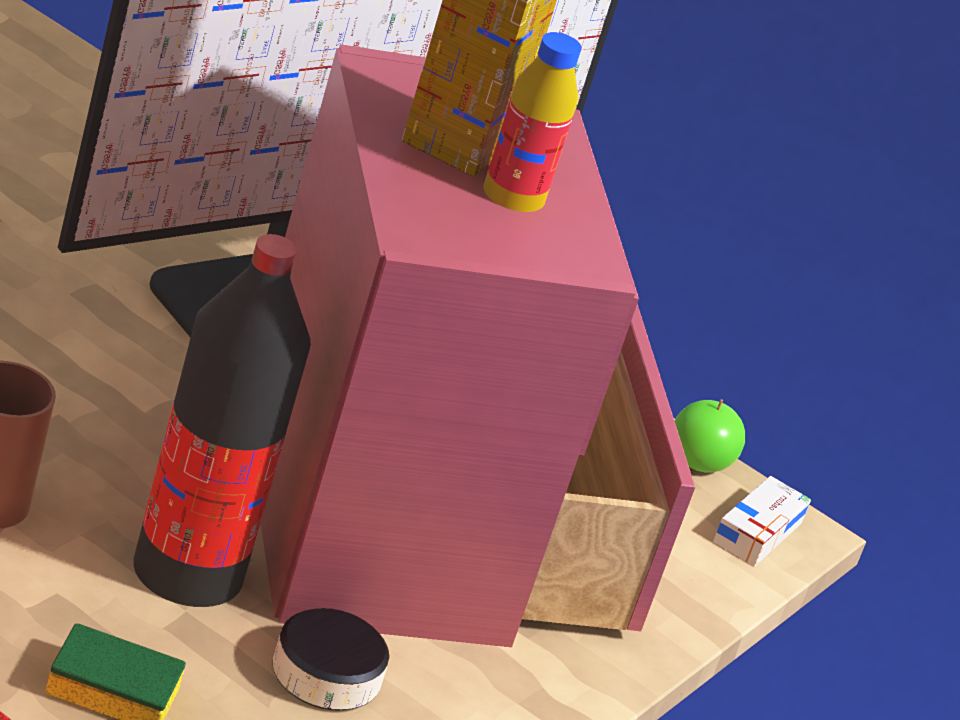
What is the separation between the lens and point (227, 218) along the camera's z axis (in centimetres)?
276.0

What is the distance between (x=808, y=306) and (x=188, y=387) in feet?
7.751

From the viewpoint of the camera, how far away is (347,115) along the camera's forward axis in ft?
8.263

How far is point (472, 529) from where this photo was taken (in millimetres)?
2516

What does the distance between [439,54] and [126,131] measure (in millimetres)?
317

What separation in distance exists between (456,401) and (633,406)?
269mm

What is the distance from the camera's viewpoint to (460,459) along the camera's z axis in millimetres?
2473

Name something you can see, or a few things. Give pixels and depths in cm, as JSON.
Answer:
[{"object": "bottle", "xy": [225, 434], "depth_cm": 244.0}, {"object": "box", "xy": [761, 521], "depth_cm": 277.4}]

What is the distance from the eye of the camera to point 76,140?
3033 millimetres

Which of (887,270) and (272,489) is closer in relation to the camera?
(272,489)

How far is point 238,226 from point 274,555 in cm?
33.5

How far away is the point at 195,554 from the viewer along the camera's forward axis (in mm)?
2503

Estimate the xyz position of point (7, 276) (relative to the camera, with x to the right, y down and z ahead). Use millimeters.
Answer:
(-407, -72, 2827)

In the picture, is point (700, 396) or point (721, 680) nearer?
point (721, 680)

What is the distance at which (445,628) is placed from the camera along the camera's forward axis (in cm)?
257.2

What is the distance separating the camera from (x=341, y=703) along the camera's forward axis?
246.9 centimetres

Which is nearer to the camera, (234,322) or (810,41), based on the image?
(234,322)

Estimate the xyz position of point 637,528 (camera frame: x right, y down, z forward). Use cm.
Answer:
(12.3, 13.2, 256.8)
